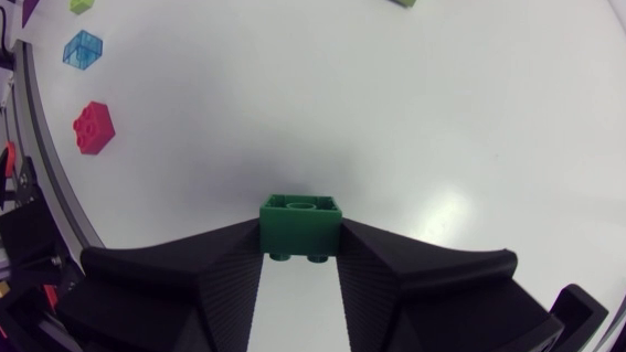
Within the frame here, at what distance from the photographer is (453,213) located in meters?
0.144

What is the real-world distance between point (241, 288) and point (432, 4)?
0.672ft

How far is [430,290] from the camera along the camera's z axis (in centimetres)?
4.1

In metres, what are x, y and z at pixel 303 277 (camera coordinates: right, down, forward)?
(-0.006, 0.064, 0.150)

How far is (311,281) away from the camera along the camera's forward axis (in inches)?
5.90

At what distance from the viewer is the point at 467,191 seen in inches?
5.62

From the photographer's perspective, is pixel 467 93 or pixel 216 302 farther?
pixel 467 93

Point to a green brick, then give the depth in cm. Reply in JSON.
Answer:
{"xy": [303, 222], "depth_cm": 9.4}

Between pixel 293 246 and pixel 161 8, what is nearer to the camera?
pixel 293 246

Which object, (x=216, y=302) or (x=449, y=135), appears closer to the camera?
(x=216, y=302)

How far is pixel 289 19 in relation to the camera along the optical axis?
0.468ft

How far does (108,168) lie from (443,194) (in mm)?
248

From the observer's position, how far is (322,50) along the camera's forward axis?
14.3cm

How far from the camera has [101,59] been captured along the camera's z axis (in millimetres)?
151

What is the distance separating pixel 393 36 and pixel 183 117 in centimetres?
15.0

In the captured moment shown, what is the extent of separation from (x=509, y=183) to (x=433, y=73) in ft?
0.318

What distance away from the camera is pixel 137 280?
0.037m

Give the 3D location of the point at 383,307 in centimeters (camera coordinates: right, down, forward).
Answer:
(1.6, 3.0, 5.0)
